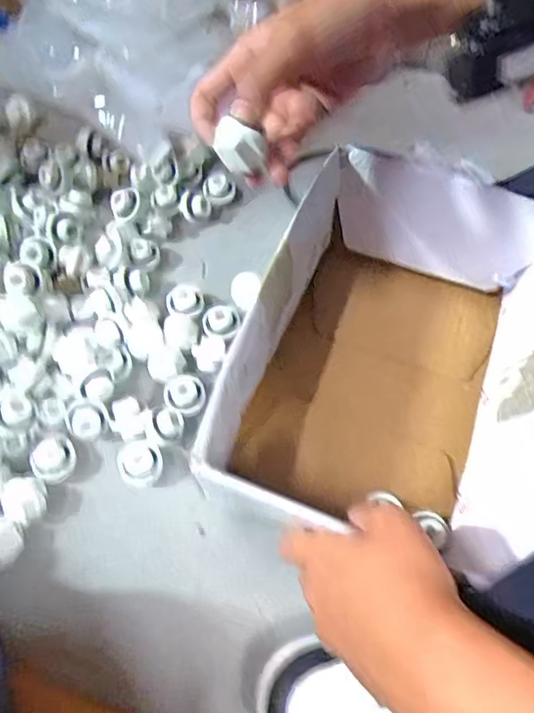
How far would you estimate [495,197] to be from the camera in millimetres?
394

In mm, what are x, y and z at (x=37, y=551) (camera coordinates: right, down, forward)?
(-168, 143, 364)

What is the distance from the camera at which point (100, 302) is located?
435 millimetres

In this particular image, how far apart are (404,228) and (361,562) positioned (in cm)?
29.4

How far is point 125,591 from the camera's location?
36.4 cm

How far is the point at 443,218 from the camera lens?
0.417 meters

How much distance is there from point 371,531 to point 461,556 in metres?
0.118

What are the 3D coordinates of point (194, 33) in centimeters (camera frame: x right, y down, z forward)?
(-8.1, -35.9, 55.5)

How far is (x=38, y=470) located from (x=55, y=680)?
140 mm

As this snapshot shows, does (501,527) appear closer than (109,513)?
Yes

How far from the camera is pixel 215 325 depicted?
431 millimetres

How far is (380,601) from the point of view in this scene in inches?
8.41

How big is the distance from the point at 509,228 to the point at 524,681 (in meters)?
0.337

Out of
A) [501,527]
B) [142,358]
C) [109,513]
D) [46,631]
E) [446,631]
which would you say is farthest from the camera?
[142,358]

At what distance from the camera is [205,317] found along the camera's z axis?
44.1 centimetres

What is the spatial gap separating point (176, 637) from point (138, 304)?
262 millimetres

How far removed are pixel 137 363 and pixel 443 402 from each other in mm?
263

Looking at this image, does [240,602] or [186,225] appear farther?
[186,225]

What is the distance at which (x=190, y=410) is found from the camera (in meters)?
0.407

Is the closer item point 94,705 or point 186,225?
point 94,705

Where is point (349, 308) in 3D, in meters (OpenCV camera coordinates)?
(0.075, -0.043, 0.453)

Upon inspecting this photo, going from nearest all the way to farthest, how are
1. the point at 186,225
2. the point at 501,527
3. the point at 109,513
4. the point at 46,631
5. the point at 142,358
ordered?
the point at 501,527, the point at 46,631, the point at 109,513, the point at 142,358, the point at 186,225

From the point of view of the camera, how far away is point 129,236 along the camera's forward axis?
1.559 feet
